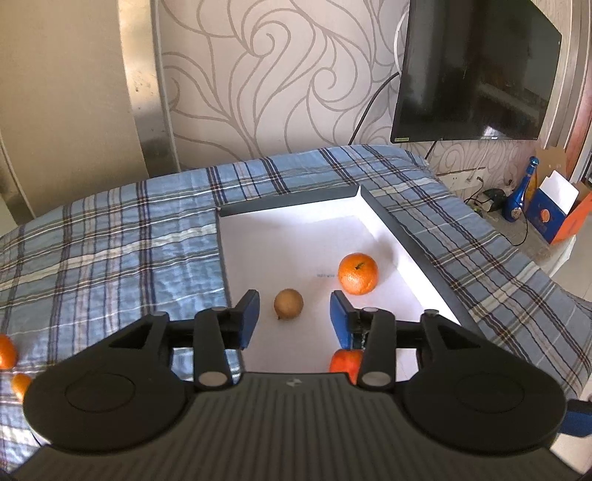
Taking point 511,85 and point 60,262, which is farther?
point 511,85

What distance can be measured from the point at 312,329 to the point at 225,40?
0.46m

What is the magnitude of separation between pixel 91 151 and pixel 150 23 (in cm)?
23.4

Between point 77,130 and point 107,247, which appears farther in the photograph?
point 77,130

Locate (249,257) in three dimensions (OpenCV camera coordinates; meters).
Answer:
(-0.046, 0.025, 0.277)

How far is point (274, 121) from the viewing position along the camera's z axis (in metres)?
0.52

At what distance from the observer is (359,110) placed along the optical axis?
0.57 m

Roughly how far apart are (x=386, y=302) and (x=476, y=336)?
172 mm

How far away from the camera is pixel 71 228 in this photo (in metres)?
0.29

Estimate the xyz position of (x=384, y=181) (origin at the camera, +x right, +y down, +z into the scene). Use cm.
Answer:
(13.4, -7.8, 39.9)

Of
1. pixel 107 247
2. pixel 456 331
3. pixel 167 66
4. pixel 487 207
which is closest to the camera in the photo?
pixel 456 331

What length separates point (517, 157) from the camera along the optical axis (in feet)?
3.23

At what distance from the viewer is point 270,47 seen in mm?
419

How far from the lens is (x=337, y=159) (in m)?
0.43

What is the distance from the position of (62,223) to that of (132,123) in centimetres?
19.6

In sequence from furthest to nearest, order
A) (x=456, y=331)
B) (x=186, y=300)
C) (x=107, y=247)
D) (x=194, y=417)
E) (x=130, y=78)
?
(x=130, y=78)
(x=107, y=247)
(x=186, y=300)
(x=456, y=331)
(x=194, y=417)

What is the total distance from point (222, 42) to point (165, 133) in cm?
18.8

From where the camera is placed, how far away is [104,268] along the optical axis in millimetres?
261

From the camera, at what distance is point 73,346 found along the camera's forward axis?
0.609ft

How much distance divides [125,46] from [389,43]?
0.52 metres

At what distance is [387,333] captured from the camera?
0.08 meters

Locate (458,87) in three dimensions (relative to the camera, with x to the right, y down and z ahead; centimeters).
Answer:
(39.2, -34.8, 51.3)
